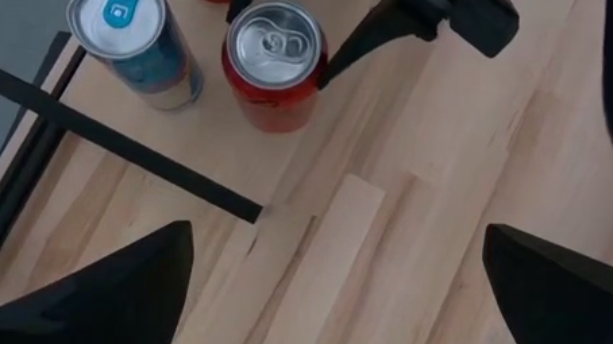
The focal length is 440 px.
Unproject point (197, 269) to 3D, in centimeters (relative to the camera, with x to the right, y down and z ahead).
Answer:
(-9.9, 8.9, 40.1)

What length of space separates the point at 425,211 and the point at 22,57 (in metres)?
1.296

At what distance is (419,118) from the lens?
1.391 feet

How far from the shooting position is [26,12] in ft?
4.128

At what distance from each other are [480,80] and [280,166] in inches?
8.71

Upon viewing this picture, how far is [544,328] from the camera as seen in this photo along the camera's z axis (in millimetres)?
86

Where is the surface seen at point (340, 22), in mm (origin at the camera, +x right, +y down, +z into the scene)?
(30, -131, 382)

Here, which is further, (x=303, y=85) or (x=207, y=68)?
(x=207, y=68)

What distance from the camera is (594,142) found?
0.431m

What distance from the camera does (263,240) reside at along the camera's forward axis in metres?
0.406

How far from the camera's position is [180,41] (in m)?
0.279

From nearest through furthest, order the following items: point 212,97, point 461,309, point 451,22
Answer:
point 451,22 → point 212,97 → point 461,309

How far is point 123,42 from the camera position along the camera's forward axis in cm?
23.7

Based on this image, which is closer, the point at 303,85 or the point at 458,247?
the point at 303,85

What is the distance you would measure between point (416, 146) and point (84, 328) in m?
0.390

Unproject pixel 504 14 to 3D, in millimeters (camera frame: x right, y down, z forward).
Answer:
(90, -72, 197)

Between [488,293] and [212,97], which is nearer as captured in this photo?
[212,97]

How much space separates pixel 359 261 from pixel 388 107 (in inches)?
5.90

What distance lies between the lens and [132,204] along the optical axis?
0.403 metres

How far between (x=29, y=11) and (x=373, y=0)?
4.150ft

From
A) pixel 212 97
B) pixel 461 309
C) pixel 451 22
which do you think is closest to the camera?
pixel 451 22

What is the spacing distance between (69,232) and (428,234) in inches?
13.09

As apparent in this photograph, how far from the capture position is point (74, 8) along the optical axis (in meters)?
0.235
